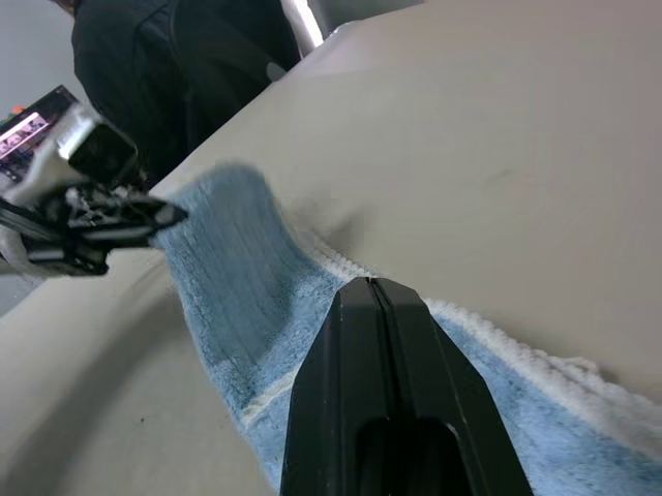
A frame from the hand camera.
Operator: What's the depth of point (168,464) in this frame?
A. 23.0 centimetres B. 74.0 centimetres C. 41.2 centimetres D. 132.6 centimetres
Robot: A. 23.0 centimetres
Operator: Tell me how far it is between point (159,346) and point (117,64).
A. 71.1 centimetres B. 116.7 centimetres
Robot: A. 71.1 centimetres
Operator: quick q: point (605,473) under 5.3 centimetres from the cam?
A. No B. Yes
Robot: A. No
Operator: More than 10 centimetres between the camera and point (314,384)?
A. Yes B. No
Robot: B. No
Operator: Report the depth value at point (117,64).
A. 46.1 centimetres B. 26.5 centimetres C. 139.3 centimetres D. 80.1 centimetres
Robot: D. 80.1 centimetres
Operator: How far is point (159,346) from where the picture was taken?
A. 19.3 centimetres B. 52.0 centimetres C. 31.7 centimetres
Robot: C. 31.7 centimetres
